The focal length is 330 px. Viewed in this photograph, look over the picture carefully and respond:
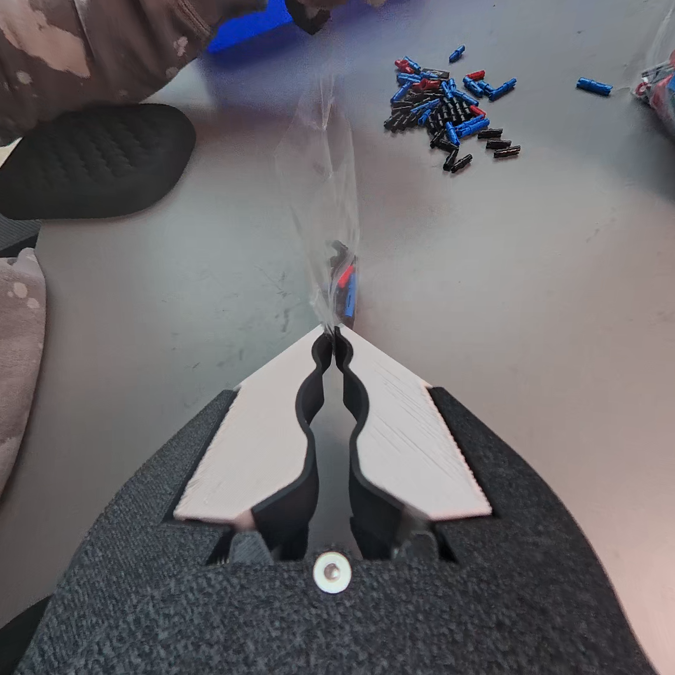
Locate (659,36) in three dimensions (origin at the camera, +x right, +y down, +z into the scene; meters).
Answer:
(0.200, -0.185, 0.220)

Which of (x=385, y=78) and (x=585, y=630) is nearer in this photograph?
(x=585, y=630)

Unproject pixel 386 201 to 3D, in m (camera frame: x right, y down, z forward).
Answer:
(0.034, -0.094, 0.240)

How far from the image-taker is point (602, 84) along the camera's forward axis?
0.25m

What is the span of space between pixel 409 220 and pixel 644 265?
133 millimetres

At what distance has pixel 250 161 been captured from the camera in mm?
285

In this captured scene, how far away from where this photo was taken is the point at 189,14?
0.878 ft

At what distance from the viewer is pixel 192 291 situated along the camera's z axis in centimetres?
22.7

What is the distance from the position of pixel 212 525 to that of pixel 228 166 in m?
0.29

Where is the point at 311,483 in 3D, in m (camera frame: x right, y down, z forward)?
(-0.006, 0.032, 0.070)

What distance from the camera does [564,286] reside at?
0.19m

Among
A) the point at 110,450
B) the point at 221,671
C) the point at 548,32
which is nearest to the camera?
the point at 221,671

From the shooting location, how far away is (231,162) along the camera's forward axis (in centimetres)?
28.9

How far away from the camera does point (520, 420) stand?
6.14 inches

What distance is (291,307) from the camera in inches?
8.20

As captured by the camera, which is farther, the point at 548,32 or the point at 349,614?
the point at 548,32

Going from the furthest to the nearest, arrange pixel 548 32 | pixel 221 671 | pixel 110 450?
pixel 548 32 → pixel 110 450 → pixel 221 671

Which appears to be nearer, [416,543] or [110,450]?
[416,543]

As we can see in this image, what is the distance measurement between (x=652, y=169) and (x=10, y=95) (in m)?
0.49

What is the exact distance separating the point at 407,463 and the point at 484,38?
1.315 feet

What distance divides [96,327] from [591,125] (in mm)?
368

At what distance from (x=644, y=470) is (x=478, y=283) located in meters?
0.12

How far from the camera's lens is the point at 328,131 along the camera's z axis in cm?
28.2
